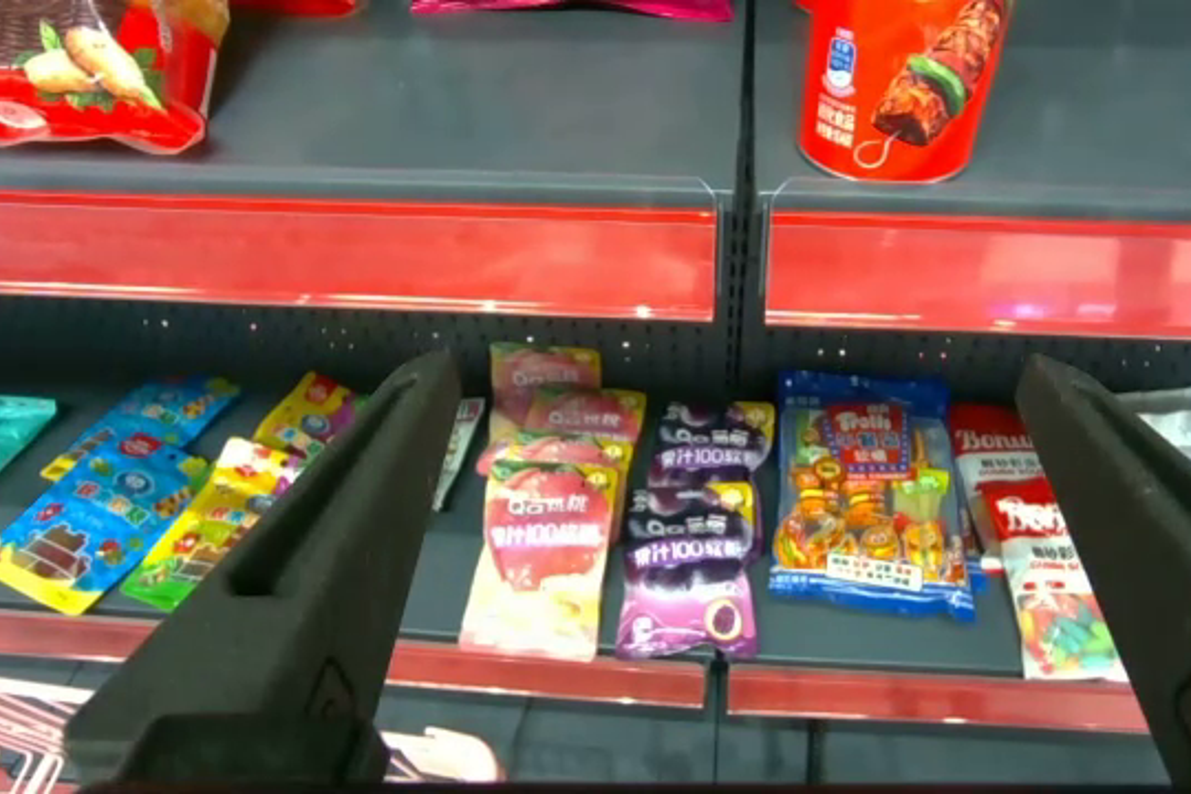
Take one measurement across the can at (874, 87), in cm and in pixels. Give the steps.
Actual size ≈ 6.0 cm
Opposite edges: (806, 84), (986, 92)
Size in the image = √((986 − 806)² + (92 − 84)²) = 180 px
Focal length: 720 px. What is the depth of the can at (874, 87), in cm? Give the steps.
Distance from the camera = focal length × actual size ÷ size in the image = 720 × 6.0 ÷ 180 = 24.0 cm
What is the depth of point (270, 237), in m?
0.267
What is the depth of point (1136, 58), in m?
0.319
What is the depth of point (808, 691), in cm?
56.1
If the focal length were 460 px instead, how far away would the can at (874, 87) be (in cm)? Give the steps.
Distance from the camera = focal length × actual size ÷ size in the image = 460 × 6.0 ÷ 180 = 15.3 cm
